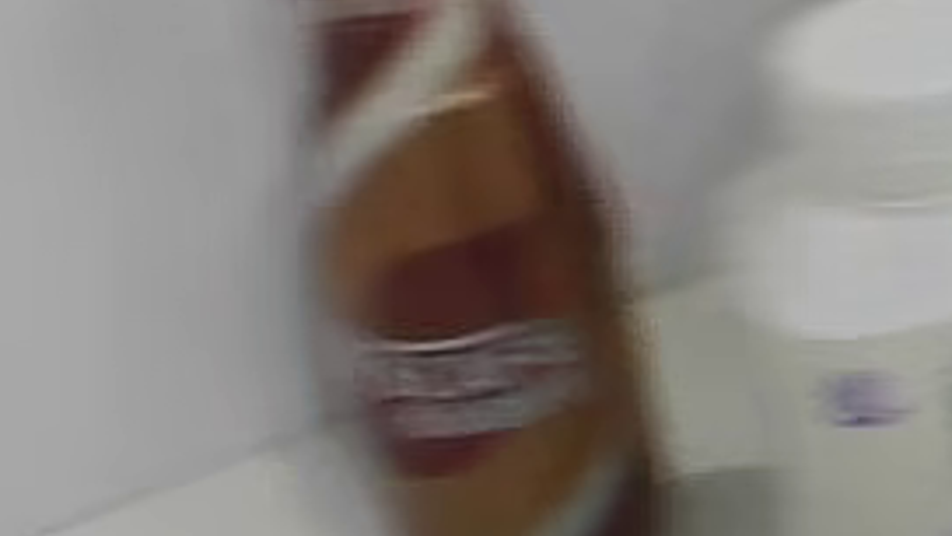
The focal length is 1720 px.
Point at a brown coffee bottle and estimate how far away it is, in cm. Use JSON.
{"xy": [467, 253], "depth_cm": 29.7}
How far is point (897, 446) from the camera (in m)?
0.238
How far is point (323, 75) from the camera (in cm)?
29.3
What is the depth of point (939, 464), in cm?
24.0
